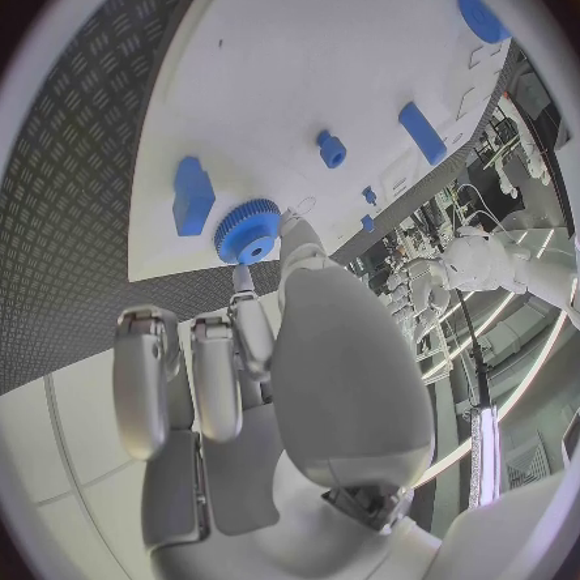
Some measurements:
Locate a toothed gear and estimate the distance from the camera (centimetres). column 251, row 231, 12 centimeters
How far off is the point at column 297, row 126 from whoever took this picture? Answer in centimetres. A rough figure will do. Roughly 8 centimeters.
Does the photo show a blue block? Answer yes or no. Yes.
